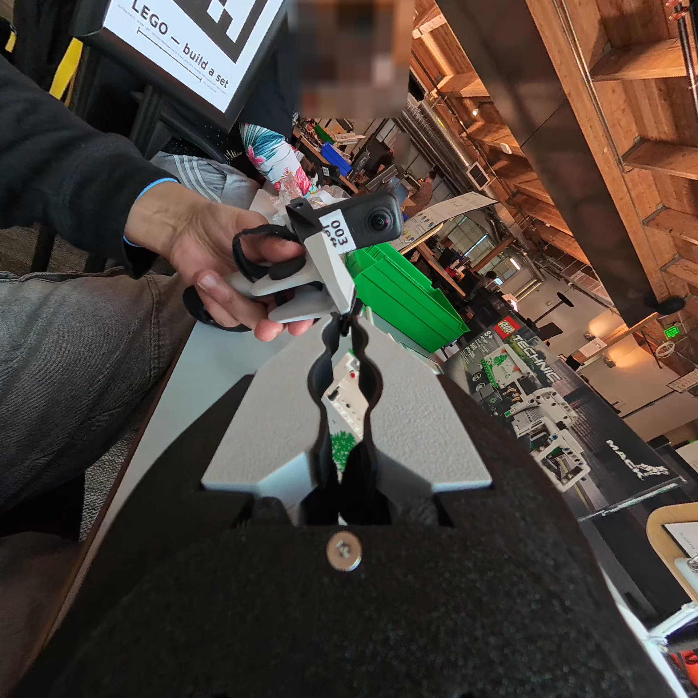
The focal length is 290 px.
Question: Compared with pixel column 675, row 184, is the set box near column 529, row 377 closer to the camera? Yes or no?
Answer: yes

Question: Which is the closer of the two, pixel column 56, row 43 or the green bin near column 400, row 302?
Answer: the green bin near column 400, row 302

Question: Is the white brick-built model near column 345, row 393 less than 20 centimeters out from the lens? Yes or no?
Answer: no

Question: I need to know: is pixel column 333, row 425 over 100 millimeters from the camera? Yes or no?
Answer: yes

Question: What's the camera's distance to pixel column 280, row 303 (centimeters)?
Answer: about 22.1 centimeters

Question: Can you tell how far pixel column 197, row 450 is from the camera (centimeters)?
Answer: about 7.1 centimeters

